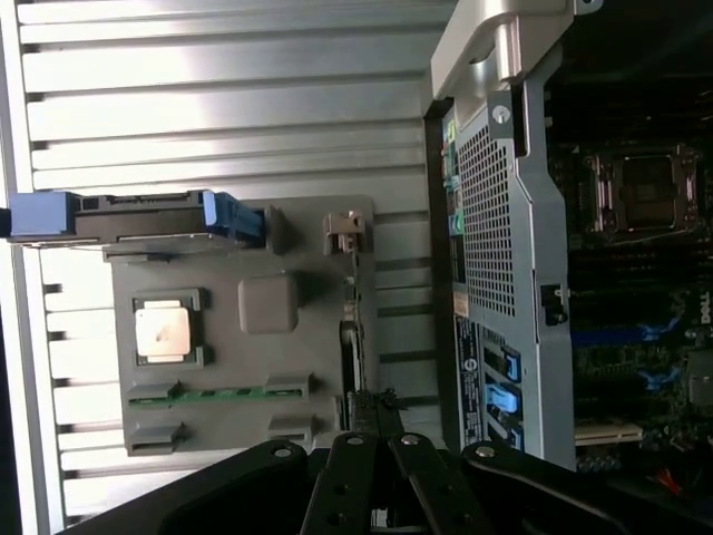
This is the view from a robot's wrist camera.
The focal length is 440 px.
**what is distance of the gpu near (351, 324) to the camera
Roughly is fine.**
30 cm

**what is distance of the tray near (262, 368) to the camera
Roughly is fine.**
37 cm

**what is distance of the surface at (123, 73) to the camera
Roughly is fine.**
37 cm

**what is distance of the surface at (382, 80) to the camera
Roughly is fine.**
37 cm

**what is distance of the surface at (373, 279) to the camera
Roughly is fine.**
37 cm

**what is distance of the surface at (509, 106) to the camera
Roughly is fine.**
22 cm

